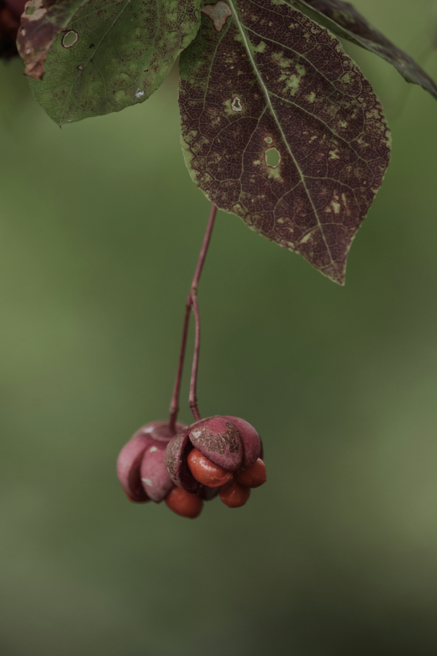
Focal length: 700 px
Camera-to-red-orange seed at (207, 470) range?
Options: 15.2 cm | 8.2 cm
=> 8.2 cm
Find the distance between the pink stem at (197, 340) and the pink seed capsule at (137, 456). I need it in centimeters.
=> 1.9 cm
Is the separation between the brown capsule husk at (180, 462) and the camera under 20 cm?
Options: Yes | No
=> Yes
Tell me the distance from the viewpoint to the seed capsule cluster at (192, 464).
Options: 17.2 cm | 4.1 cm | 8.3 cm
=> 8.3 cm
Please tell me the depth of the pink stem at (197, 340) as seen from the camera.
Options: 8.9 cm | 4.6 cm | 2.3 cm | 1.2 cm
=> 8.9 cm
quick check: pixel (374, 163) or the pink seed capsule at (137, 456) closer to cam?
Options: pixel (374, 163) | the pink seed capsule at (137, 456)
=> pixel (374, 163)
